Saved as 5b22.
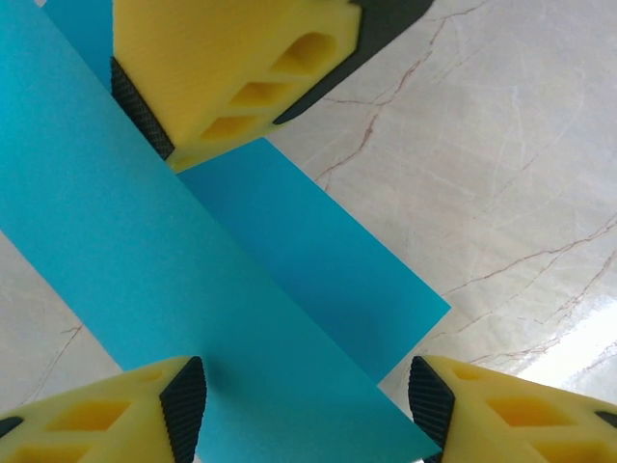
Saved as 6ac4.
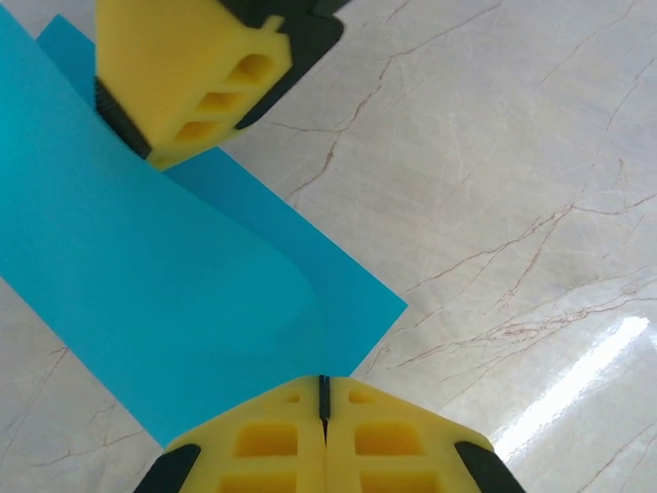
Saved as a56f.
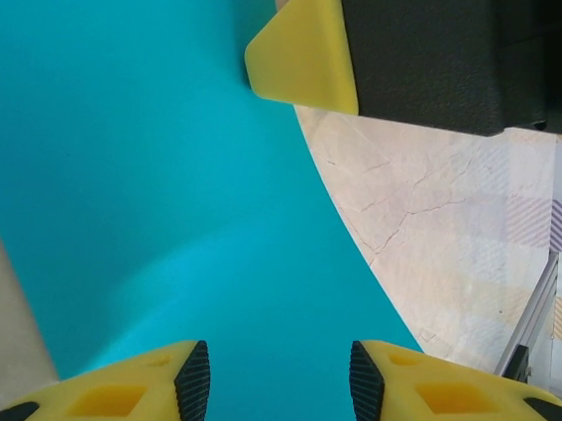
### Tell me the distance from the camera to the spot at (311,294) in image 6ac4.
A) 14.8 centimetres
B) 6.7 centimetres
A

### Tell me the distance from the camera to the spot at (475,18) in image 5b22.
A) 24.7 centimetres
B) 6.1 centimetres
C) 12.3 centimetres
C

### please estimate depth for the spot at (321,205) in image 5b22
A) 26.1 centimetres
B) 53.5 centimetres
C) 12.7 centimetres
C

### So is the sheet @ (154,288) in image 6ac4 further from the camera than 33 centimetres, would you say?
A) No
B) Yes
A

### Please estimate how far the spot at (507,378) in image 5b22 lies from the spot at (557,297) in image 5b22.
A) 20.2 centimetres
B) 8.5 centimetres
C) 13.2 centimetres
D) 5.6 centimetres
D

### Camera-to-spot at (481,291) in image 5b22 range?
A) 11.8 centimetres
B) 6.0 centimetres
A

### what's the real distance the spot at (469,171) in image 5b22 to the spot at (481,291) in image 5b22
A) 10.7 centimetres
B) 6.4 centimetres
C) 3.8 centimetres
C

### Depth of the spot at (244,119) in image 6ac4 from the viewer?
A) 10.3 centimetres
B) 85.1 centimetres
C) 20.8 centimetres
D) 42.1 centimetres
A

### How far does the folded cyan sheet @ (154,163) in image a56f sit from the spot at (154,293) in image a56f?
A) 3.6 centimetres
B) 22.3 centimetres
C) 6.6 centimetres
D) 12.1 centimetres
A

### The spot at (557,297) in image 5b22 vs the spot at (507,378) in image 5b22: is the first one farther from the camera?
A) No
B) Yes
B

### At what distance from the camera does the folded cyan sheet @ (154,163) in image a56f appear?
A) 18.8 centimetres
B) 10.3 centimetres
B

